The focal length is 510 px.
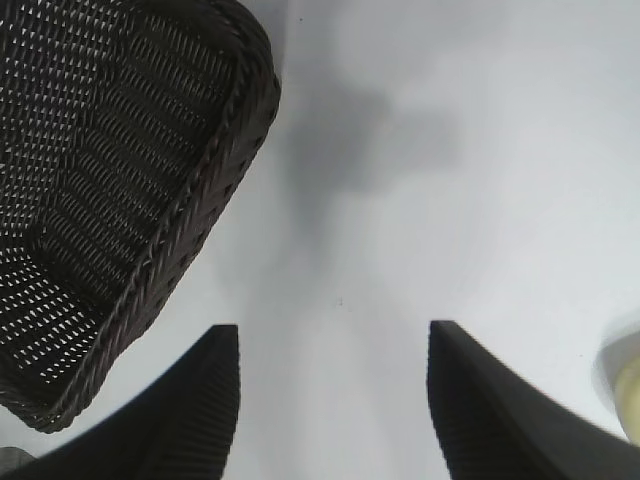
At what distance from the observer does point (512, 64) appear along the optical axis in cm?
28.8

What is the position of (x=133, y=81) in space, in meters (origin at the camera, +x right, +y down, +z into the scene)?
(-0.129, -0.100, 0.353)

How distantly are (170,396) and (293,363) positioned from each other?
0.256 m

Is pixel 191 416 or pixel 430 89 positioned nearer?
pixel 191 416

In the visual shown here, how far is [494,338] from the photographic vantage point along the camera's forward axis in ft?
0.967

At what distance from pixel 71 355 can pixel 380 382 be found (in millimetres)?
198

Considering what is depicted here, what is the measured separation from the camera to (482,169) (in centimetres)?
29.4

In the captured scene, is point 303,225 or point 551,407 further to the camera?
point 303,225

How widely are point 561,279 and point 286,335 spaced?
0.169 metres

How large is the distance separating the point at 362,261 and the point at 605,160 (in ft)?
0.473

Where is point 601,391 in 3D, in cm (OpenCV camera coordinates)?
(14.9, 8.7, 27.6)

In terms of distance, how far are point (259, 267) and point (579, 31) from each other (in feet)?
0.761

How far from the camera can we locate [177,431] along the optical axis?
0.077 metres

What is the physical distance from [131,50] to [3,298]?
0.610 ft

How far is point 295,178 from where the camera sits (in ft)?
1.089

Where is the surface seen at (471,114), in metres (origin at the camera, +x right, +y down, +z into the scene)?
(0.085, -0.065, 0.296)

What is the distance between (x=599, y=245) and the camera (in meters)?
0.276

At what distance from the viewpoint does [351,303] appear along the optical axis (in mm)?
321

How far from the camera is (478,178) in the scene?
0.968 ft

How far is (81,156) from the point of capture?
1.208 ft

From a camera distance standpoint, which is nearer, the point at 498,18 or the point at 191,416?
the point at 191,416
